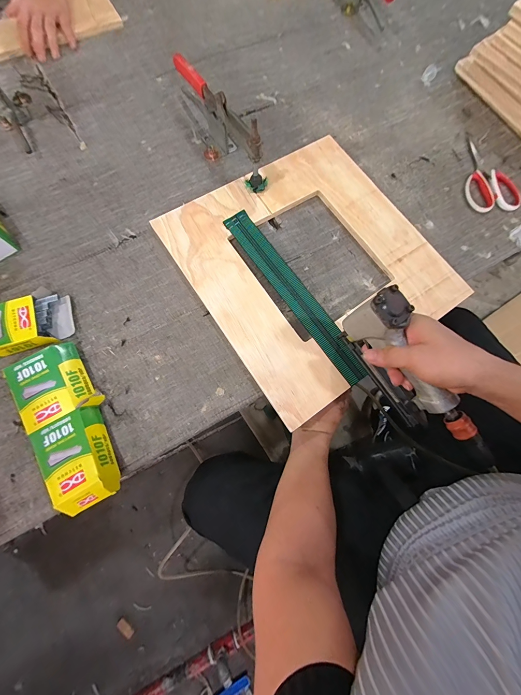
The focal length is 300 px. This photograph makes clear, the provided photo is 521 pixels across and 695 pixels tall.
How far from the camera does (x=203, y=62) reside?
672mm

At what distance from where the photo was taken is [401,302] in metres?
0.358

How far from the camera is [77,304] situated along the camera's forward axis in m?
0.503

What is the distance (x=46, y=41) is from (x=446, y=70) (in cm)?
87.8

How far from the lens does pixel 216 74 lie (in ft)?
2.172

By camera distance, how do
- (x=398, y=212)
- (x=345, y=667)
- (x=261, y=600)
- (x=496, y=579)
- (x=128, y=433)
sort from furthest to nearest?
(x=398, y=212), (x=128, y=433), (x=261, y=600), (x=345, y=667), (x=496, y=579)

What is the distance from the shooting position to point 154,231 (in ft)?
1.782

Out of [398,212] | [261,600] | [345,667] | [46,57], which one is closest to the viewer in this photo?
[345,667]

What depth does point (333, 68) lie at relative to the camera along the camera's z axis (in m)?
0.674

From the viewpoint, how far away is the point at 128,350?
48.7 cm

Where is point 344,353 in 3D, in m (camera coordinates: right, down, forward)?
(0.136, 0.010, 0.480)

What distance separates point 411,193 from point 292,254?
27.8 cm

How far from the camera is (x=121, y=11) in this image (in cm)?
70.0

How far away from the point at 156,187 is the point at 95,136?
0.586 feet

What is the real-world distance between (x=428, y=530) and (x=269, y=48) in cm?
96.7

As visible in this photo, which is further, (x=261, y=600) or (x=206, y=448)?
(x=206, y=448)

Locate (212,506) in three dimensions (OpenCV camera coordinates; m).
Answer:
(-0.074, 0.242, 0.453)

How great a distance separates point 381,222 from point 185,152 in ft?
1.339

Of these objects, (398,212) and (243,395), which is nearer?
(243,395)

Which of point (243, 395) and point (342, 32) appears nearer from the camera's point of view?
point (243, 395)

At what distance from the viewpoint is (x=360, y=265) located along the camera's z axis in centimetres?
54.2

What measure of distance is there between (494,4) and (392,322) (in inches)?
38.91

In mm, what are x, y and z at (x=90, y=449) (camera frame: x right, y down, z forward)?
(-235, 141, 411)
